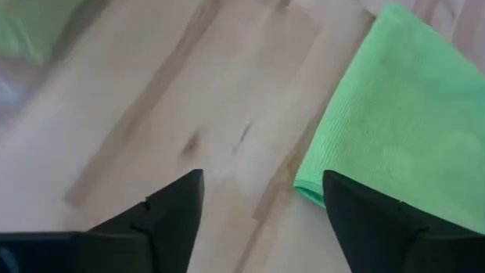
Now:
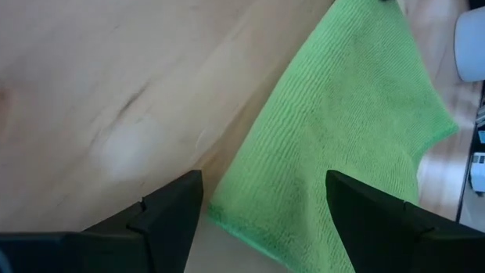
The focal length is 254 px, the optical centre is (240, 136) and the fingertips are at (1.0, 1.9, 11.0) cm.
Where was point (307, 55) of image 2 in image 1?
[344, 84]
